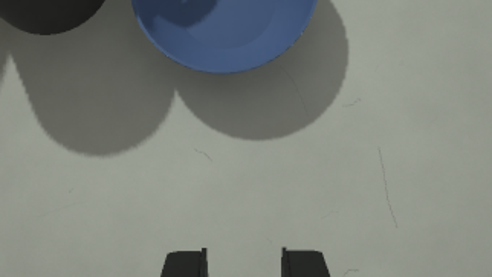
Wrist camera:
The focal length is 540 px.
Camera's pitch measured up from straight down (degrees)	8 deg
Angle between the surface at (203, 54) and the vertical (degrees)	50 deg
